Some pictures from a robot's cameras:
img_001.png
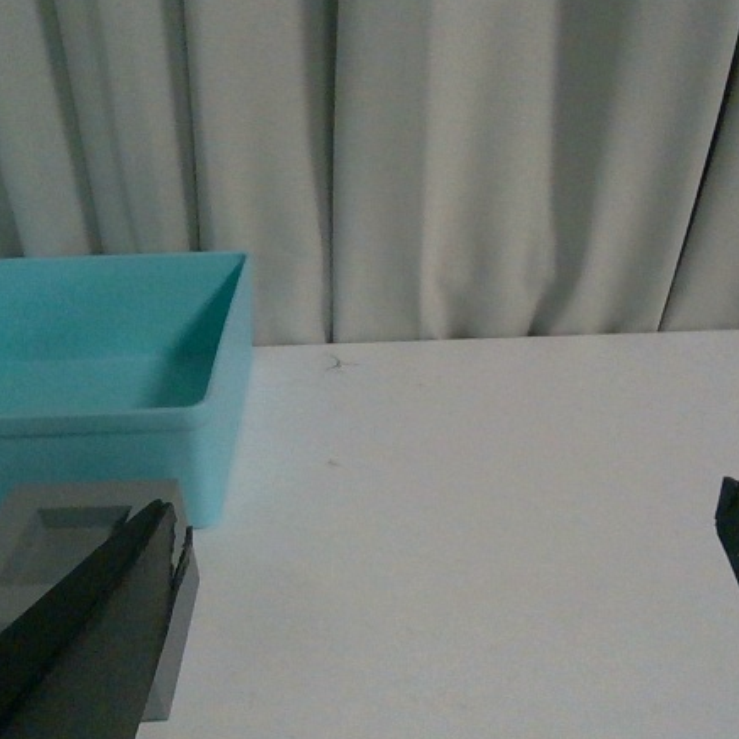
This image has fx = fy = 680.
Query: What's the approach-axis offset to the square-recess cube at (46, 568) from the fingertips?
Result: ~0.165 meters
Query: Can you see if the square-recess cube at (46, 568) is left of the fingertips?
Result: yes
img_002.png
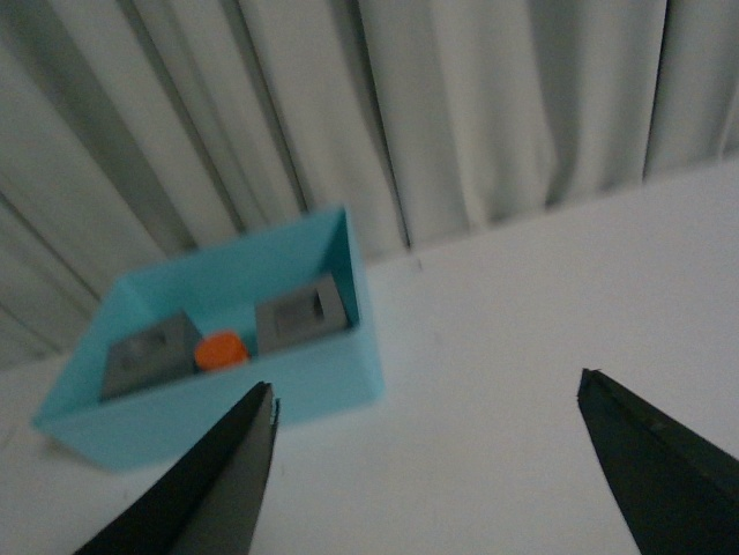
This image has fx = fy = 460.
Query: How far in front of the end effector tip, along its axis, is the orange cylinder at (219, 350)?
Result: ~0.282 meters
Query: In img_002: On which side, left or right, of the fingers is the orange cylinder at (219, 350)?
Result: left
